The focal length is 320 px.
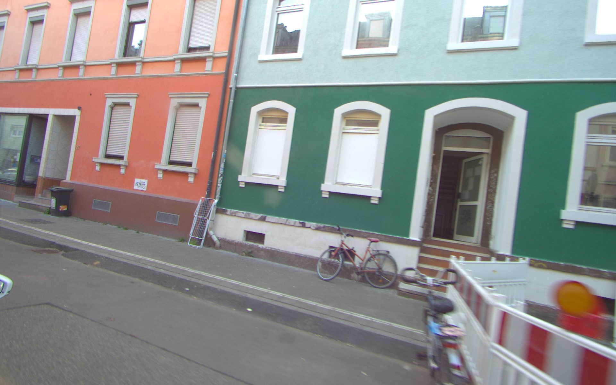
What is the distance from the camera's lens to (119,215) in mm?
9849

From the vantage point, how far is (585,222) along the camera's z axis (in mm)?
5594

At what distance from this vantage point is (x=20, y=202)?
36.8 ft

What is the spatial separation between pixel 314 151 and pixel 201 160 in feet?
11.3

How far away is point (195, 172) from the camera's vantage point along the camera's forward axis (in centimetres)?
891

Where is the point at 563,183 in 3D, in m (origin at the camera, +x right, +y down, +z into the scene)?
(4.63, -0.31, 5.77)

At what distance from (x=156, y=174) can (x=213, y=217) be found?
103 inches

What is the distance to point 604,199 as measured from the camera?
20.9 ft

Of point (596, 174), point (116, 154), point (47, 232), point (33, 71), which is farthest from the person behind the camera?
point (33, 71)

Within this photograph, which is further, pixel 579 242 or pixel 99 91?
pixel 99 91

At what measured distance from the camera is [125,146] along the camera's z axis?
1013 cm

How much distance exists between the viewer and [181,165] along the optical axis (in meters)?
9.42

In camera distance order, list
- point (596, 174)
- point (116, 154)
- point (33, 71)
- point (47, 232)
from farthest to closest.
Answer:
1. point (33, 71)
2. point (116, 154)
3. point (47, 232)
4. point (596, 174)

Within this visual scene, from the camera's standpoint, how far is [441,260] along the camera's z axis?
6.78m

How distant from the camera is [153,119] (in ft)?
32.1

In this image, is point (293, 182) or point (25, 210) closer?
point (293, 182)

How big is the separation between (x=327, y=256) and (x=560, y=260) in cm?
442

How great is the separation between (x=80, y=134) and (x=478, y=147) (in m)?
12.6

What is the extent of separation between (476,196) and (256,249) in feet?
20.1

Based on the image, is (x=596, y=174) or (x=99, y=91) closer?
(x=596, y=174)

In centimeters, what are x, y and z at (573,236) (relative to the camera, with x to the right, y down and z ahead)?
(472, 60, 566)

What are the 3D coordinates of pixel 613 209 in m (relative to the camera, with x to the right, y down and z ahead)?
(5.41, 0.14, 5.63)

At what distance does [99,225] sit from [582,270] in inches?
480
